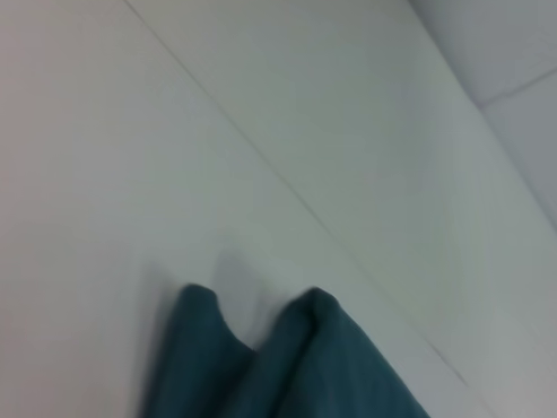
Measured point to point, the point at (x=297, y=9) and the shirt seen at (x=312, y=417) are 33.9 cm apart.
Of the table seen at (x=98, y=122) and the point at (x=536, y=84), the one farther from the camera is the point at (x=536, y=84).
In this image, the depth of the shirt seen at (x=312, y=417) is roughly 27.5 cm.
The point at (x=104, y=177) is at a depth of 25.3 cm.
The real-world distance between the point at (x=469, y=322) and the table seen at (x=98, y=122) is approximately 37.3 cm.
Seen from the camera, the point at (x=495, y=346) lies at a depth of 57.3 cm.
